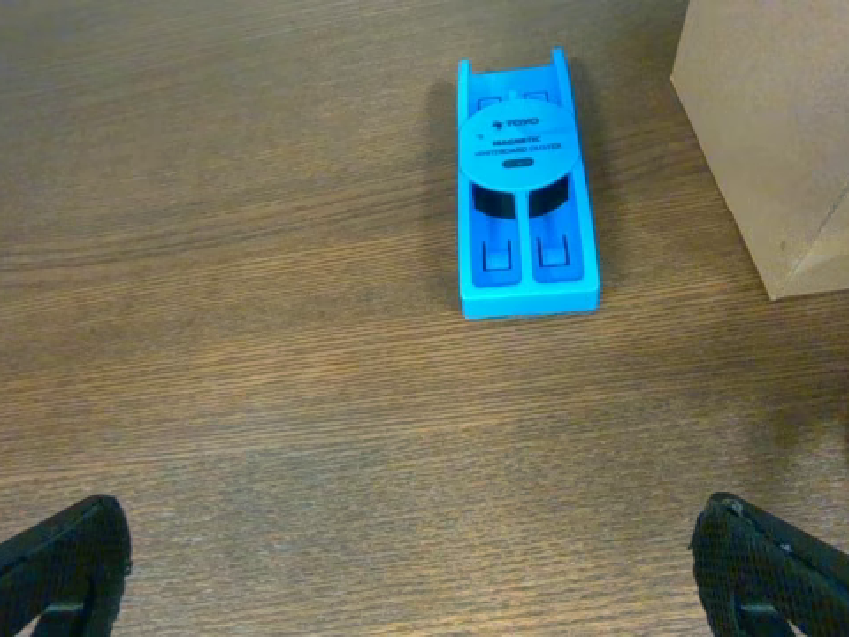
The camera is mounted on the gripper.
hand lateral shift for the case near 522,195	Right 4.3 cm.
the box near 814,126 ahead of fingertips along the tool axis	11.3 cm.
end effector lateral offset to the box near 814,126	Right 12.3 cm.
the case near 522,195 distance from viewpoint	23.0 cm.
Wrist-cam up/down from the tool axis toward the box near 814,126	Up.
vertical aim offset for the case near 522,195, gripper frame	Up 1.6 cm.
